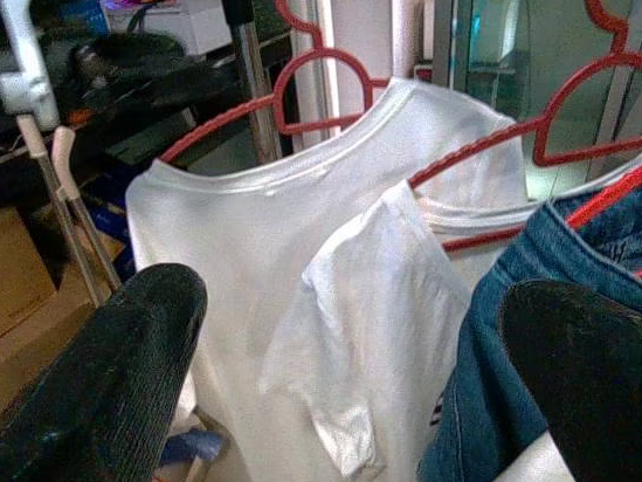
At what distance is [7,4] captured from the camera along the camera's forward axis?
0.254 metres

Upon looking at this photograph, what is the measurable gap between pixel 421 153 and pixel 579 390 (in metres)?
0.347

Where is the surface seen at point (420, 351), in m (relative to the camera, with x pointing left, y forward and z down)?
(-0.081, 0.381, 0.089)

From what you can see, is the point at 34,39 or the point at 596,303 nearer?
the point at 596,303

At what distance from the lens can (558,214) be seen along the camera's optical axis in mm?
232

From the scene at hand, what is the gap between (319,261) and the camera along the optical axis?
0.357 meters

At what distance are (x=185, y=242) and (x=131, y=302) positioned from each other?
0.379m

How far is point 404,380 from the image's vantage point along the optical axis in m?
0.392

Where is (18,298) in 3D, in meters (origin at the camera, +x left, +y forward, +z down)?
(0.619, 0.956, 0.118)

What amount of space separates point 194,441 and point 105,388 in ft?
3.338

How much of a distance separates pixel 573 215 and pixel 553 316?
18.5cm

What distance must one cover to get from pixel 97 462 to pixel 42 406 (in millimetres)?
10

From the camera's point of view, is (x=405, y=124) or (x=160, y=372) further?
(x=405, y=124)

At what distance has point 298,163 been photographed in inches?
16.12

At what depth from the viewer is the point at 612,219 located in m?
0.243

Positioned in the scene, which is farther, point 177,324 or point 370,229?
point 370,229

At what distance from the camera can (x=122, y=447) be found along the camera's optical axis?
0.066 meters

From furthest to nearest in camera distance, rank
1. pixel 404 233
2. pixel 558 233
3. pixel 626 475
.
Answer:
pixel 404 233, pixel 558 233, pixel 626 475

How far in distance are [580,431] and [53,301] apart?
1.118 m

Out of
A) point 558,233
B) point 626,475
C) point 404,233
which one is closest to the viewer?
point 626,475

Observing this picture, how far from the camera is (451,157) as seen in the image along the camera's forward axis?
0.373 metres

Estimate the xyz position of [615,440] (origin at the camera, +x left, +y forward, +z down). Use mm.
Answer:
(-45, 71, 30)

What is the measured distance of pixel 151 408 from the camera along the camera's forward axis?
76 mm
